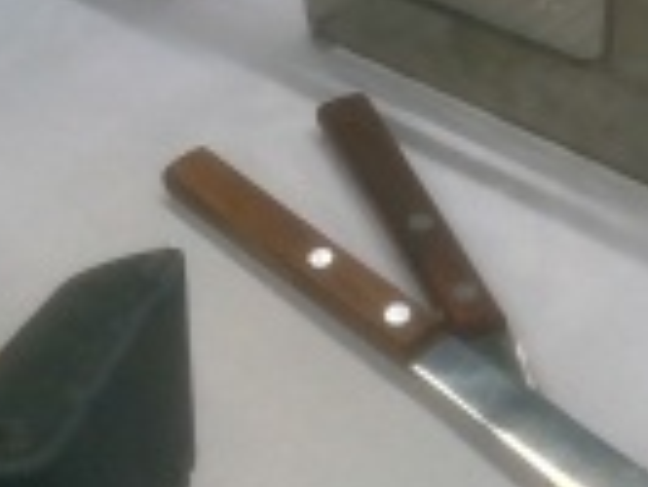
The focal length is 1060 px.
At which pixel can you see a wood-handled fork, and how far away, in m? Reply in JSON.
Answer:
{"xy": [450, 275], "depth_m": 0.249}

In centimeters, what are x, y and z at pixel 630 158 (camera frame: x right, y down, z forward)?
(8.2, -2.3, 27.6)

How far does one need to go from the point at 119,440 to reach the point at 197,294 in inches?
7.44

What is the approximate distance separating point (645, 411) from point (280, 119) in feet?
0.47

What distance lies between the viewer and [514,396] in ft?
0.74

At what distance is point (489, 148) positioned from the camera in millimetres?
299

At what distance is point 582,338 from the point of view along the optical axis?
0.802ft

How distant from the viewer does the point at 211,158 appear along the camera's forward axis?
0.960 ft

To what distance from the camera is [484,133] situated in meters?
0.30

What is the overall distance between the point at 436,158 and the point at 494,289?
55 millimetres

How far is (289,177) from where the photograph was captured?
0.986 ft

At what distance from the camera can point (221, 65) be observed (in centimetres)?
34.6

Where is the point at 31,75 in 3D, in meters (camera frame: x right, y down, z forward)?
(-0.094, -0.054, 0.352)

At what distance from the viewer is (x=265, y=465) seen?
0.23 meters

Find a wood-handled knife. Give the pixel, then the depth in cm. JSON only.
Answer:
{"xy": [484, 392], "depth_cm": 22.7}

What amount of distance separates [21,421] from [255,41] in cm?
29.1
